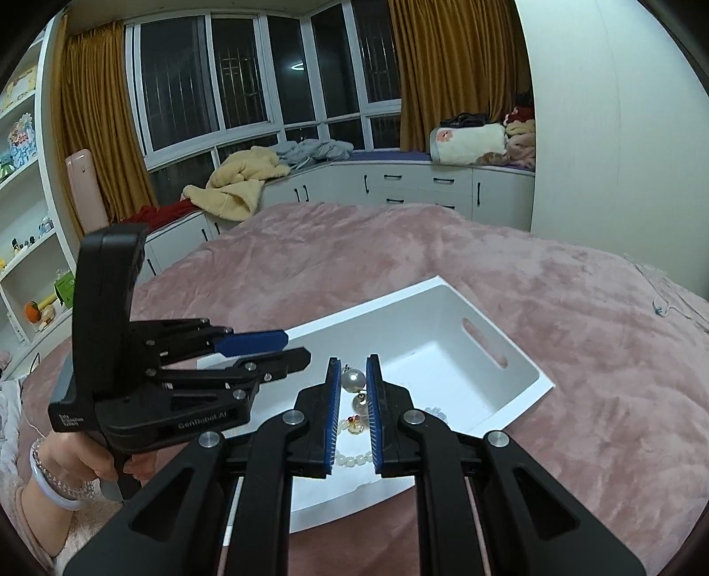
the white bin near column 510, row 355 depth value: 23 centimeters
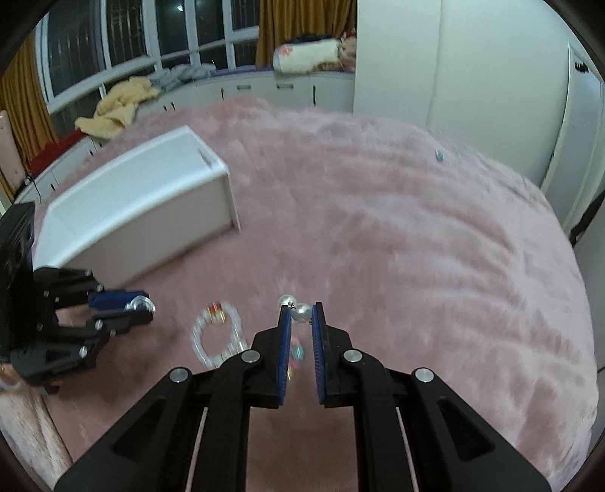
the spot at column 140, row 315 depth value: 15 centimeters
